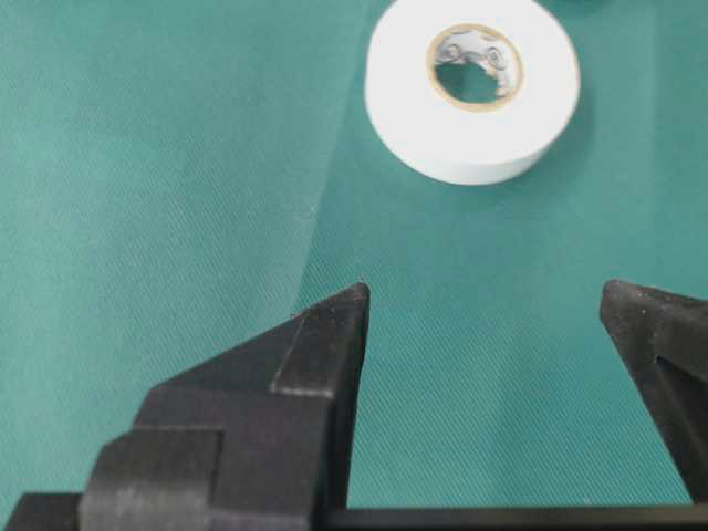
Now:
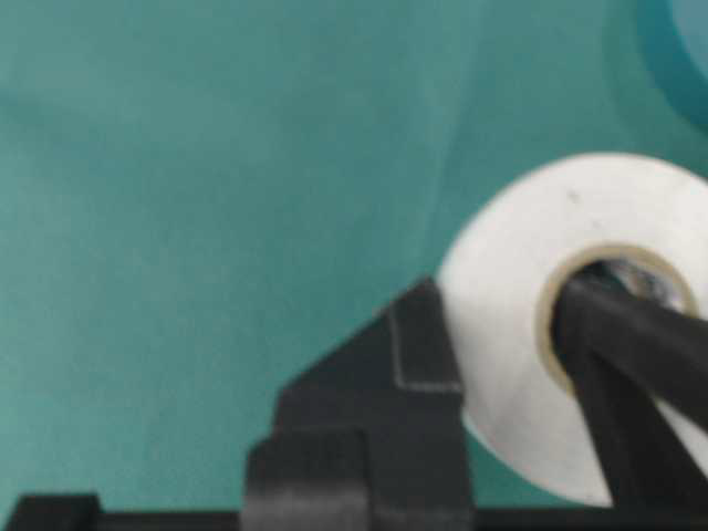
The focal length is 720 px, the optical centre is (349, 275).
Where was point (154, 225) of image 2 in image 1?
[193, 37]
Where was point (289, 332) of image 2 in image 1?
[282, 97]
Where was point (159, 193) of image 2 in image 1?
[196, 19]
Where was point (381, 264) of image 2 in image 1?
[340, 58]
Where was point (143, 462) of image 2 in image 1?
[187, 175]
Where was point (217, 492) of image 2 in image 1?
[237, 193]
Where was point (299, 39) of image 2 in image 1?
out of view
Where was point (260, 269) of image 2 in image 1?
[262, 61]
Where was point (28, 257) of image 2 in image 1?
[110, 56]
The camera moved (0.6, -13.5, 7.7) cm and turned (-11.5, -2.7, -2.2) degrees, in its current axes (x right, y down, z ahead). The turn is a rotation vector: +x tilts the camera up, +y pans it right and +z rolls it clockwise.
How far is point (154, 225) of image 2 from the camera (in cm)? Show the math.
In image 1: (193, 37)
Lens distortion: small
Without the rotation = (193, 37) rotated by (11.5, 2.7, 2.2) degrees = (228, -140)
Shift in y = -140 − 225 = -365 px
Pixels from centre = -140 − 275 = -415 px
Depth = (focal length × move down − pixels from centre × move ahead) ÷ shift = (720 × (-13.5) − (-415) × 7.7) ÷ (-365) = (-9720 − (-3195.5)) ÷ (-365) = -6524.5 ÷ (-365) = 17.9 cm
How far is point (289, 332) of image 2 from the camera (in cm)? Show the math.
In image 1: (282, 97)
Lens distortion: small
Without the rotation = (282, 97) rotated by (11.5, 2.7, 2.2) degrees = (323, -68)
Shift in y = -68 − 332 = -400 px
Pixels from centre = -68 − 275 = -343 px
Depth = (focal length × move down − pixels from centre × move ahead) ÷ shift = (720 × (-13.5) − (-343) × 7.7) ÷ (-400) = (-9720 − (-2641.1)) ÷ (-400) = -7078.9 ÷ (-400) = 17.7 cm
